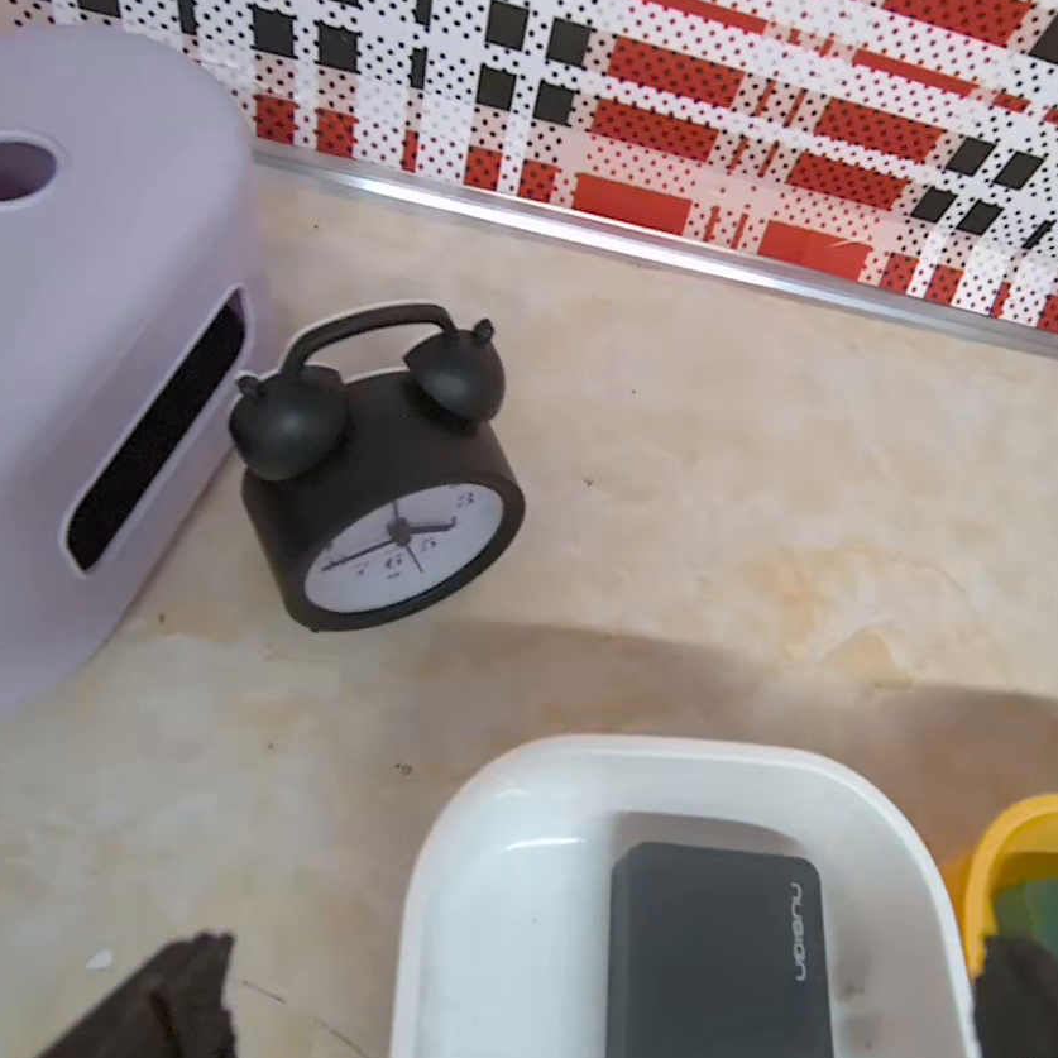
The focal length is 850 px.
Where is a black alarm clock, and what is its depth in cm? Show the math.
Location: (383, 497)
Edge pixels: (243, 493), (496, 441)
Apparent size = sqrt((496 - 243)^2 + (493 - 441)^2) = 258 px
Physical size ≈ 8.0 cm
Depth = focal length * physical size / apparent size = 850 * 8.0 / 258 = 26.4 cm
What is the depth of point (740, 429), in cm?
41.6
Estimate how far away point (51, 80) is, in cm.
25.9
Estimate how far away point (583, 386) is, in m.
0.403
